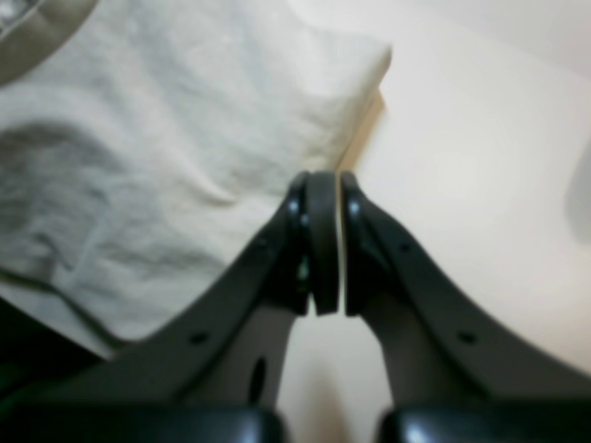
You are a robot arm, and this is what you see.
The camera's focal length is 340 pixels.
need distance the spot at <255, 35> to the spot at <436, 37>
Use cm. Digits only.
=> 13.8
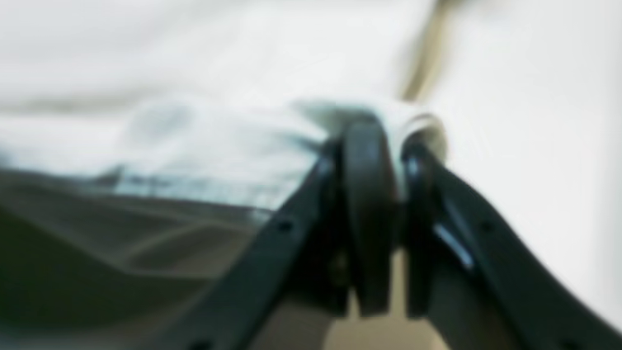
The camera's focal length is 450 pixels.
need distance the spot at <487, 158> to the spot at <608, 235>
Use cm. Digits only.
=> 8.7
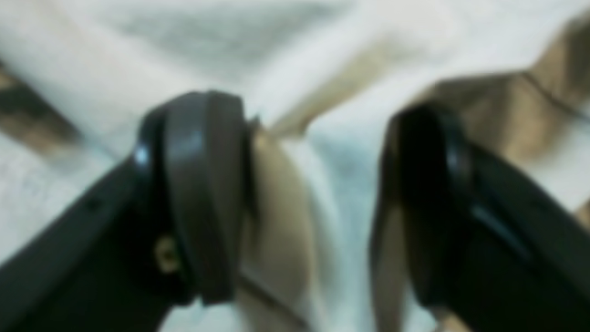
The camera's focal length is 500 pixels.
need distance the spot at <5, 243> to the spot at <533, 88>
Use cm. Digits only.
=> 12.5
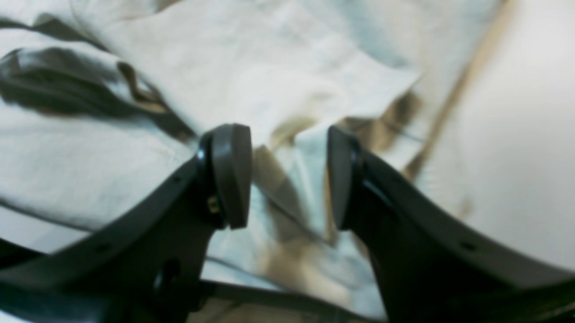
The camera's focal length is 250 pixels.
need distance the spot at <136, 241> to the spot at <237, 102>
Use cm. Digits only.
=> 8.5
